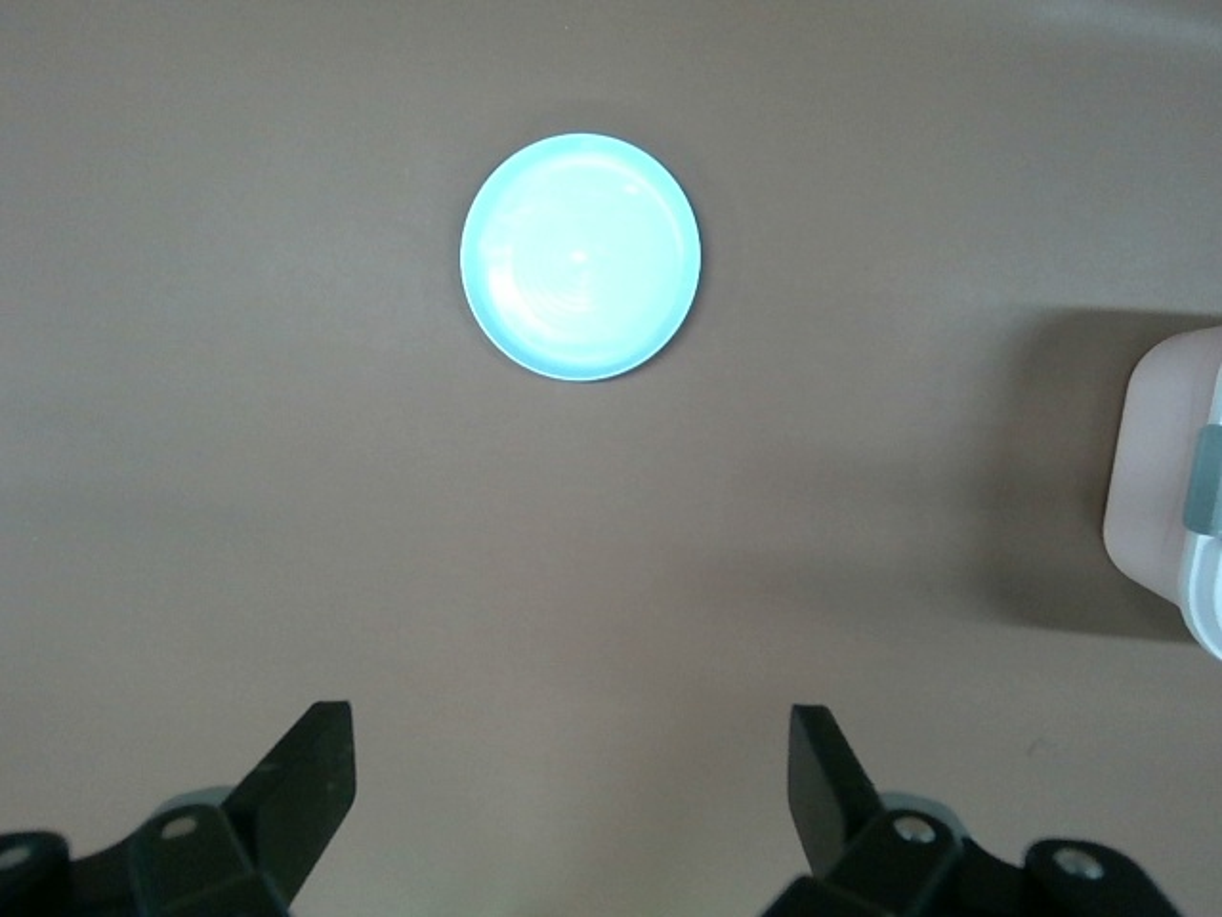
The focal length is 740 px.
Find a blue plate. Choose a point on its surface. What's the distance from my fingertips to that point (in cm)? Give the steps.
Where the fingertips would meet: pixel (570, 746), depth ≈ 16.4 cm
Blue plate: pixel (579, 234), depth ≈ 57.7 cm
Forward = object depth - fingertip depth = 57.7 - 16.4 = 41.3 cm
Right of the fingertips ≈ -1.9 cm
Down from the fingertips ≈ -24.4 cm
Straight-line distance = sqrt(forward^2 + right^2 + down^2) = sqrt(41.3^2 + (-1.9)^2 + (-24.4)^2) = 48.0 cm
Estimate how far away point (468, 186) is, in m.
0.583
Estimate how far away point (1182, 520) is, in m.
0.446
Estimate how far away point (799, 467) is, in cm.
59.6
